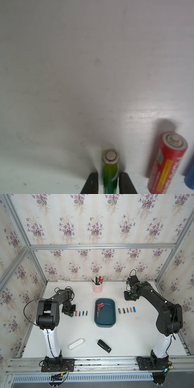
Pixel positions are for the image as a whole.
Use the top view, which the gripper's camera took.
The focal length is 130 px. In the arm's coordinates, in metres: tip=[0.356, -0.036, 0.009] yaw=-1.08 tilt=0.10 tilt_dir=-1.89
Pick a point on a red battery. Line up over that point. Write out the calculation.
Red battery: at (167, 163)
Going straight down, the gripper lands at: (110, 179)
Offset right in the image ~ 0.032 m
Offset up in the image ~ 0.027 m
Image right, in the arm's axes = (cos(yaw), sin(yaw)) = (cos(-1.08), sin(-1.08)) = (0.471, -0.882)
Image up, in the arm's axes = (-sin(yaw), cos(yaw)) = (0.882, 0.471)
Move = offset right * image right + offset up * image up = 0.032 * (0.471, -0.882) + 0.027 * (0.882, 0.471) = (0.039, -0.016) m
Goal = tip + move = (0.356, -0.036) + (0.039, -0.016) = (0.395, -0.052) m
Distance to move = sqrt(0.039**2 + (-0.016)**2) = 0.042 m
Lined up to begin with (within 0.02 m)? 0.042 >= 0.02, so no
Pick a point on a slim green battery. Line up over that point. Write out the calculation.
Slim green battery: at (110, 180)
Going straight down, the gripper lands at: (110, 179)
Offset right in the image ~ -0.002 m
Offset up in the image ~ 0.010 m
Image right, in the arm's axes = (cos(yaw), sin(yaw)) = (cos(-1.08), sin(-1.08)) = (0.471, -0.882)
Image up, in the arm's axes = (-sin(yaw), cos(yaw)) = (0.882, 0.471)
Move = offset right * image right + offset up * image up = -0.002 * (0.471, -0.882) + 0.010 * (0.882, 0.471) = (0.008, 0.006) m
Goal = tip + move = (0.356, -0.036) + (0.008, 0.006) = (0.364, -0.030) m
Distance to move = sqrt(0.008**2 + 0.006**2) = 0.010 m
Lined up to begin with (within 0.02 m)? 0.010 < 0.02, so yes
